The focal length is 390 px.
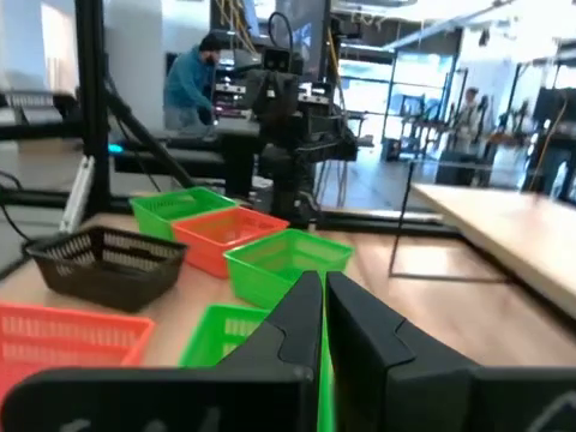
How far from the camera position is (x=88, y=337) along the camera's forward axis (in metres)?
0.33

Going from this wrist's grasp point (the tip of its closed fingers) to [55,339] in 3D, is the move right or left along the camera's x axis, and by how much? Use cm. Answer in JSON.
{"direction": "left", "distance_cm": 21.0}

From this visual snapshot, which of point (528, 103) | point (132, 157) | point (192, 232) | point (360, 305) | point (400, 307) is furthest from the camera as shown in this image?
point (528, 103)

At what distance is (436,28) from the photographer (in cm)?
364.6

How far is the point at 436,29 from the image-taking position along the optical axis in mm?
3650

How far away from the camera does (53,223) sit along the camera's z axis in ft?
2.41

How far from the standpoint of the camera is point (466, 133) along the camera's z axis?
146.89 inches

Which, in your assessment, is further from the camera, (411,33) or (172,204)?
(411,33)

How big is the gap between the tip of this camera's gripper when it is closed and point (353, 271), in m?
0.50

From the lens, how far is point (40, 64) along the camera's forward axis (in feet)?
12.22

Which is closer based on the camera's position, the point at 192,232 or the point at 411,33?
the point at 192,232

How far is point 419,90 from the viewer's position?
3.69 meters

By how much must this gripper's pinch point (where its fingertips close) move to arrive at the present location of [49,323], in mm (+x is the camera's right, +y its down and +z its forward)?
(-214, 73, 221)

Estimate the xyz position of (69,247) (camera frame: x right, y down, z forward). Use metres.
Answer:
(-0.284, 0.041, 0.504)

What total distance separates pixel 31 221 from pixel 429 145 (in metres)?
3.66

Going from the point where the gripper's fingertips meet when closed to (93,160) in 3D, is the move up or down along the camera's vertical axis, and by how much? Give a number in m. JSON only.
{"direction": "up", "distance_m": 0.120}

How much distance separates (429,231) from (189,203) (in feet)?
1.57

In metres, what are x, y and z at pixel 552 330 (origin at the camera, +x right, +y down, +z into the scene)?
(0.343, 0.149, 0.496)

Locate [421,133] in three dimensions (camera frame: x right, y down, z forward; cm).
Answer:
(130.5, -80.0, 377.4)

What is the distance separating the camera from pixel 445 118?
373.8cm

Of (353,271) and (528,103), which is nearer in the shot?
(353,271)

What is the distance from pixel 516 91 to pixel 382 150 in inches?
50.91

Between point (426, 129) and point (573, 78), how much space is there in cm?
123.9

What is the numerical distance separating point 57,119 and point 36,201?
16.1 cm

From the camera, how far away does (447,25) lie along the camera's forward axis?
142.78 inches

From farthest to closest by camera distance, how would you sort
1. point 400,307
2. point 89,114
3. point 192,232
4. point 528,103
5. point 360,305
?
point 528,103
point 89,114
point 192,232
point 400,307
point 360,305

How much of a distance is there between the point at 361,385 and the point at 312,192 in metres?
0.72
